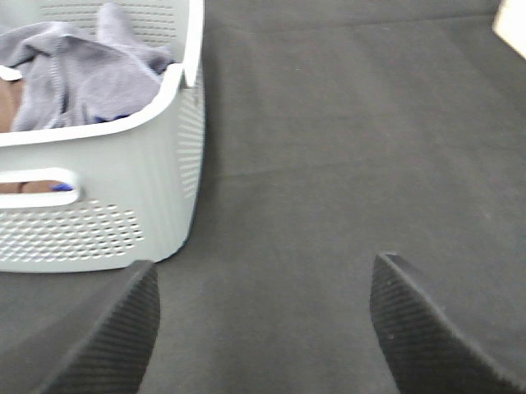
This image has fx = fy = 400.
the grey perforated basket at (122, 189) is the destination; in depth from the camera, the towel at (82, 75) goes closer
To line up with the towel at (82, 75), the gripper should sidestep left.
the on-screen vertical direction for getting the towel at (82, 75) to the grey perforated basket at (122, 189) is down
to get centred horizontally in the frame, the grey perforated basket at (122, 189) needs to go right.
